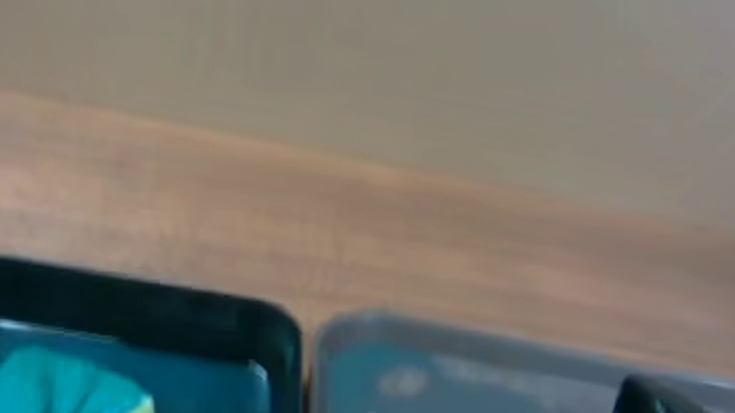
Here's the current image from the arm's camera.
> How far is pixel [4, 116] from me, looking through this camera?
Measured from the camera, pixel [4, 116] is 53.8 cm away.
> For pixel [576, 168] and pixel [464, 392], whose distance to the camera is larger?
From the camera's viewpoint, the farther of pixel [576, 168] and pixel [464, 392] is pixel [576, 168].
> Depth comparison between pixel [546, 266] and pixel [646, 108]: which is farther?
Between pixel [546, 266] and pixel [646, 108], the greater distance from the camera belongs to pixel [646, 108].
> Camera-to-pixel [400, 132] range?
The estimated depth of pixel [400, 132] from the camera is 62.9 cm.
